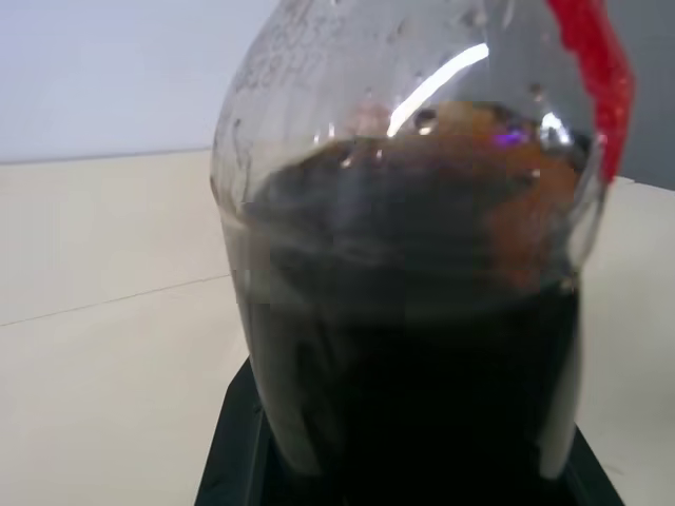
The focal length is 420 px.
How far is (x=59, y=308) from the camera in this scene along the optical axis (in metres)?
0.247

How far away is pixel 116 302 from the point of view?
25.8cm

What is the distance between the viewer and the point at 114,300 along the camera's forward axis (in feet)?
0.849

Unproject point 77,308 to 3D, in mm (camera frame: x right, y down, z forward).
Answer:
(-155, 33, 249)

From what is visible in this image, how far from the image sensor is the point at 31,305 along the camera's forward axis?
247 mm

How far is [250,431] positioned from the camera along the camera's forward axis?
64 mm

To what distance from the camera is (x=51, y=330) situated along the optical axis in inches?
9.03

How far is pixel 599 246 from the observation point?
378 millimetres

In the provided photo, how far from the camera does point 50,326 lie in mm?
232
